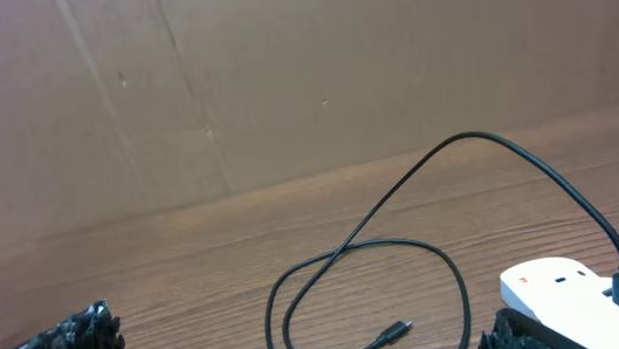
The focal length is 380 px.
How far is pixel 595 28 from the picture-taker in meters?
0.555

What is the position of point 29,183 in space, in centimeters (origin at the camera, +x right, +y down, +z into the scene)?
(-48.6, 1.5, 65.4)

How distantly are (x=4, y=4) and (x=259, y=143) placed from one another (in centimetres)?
41.4

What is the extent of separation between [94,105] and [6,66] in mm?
136

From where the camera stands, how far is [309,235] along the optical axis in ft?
1.552

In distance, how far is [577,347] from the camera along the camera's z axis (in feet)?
0.229

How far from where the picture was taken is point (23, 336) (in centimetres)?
44.4

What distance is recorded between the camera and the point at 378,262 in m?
0.393

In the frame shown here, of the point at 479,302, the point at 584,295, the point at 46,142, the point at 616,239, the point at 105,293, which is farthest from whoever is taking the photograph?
the point at 46,142

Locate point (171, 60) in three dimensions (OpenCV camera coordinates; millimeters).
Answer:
(-208, -172, 576)

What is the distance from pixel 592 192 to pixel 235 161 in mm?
488

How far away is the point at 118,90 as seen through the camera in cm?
59.4

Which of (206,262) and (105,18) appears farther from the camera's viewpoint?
(105,18)

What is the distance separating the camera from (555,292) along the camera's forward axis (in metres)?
0.270

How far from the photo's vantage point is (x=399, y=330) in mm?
302

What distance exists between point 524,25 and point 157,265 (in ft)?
2.041

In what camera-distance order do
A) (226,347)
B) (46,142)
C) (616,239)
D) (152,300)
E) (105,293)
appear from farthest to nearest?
(46,142)
(105,293)
(152,300)
(226,347)
(616,239)

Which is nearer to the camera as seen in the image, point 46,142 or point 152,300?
point 152,300

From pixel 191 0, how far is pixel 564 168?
54.2 centimetres

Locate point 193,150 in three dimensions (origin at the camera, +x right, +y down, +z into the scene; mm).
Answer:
(-192, -39, 630)

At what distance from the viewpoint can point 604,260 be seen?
319 mm

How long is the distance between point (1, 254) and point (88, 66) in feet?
1.347

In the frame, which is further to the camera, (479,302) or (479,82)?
(479,82)
